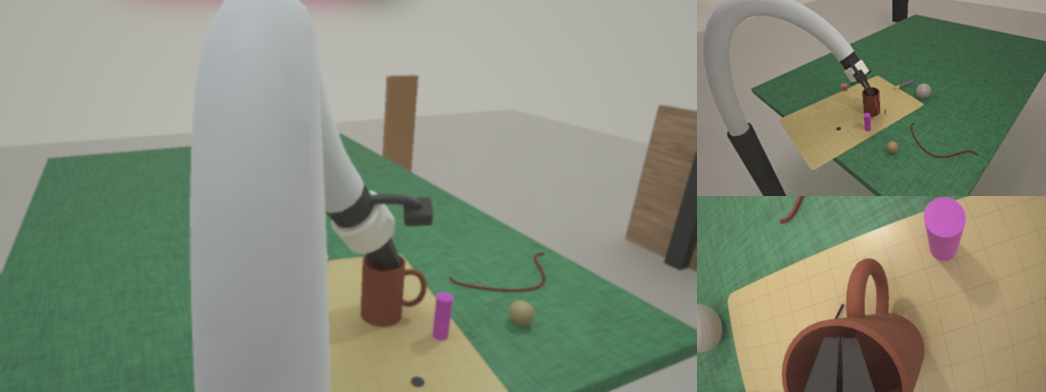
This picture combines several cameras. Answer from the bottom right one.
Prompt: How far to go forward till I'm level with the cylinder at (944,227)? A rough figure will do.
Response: Roughly 3 centimeters.

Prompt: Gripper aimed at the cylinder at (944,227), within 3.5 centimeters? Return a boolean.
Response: false

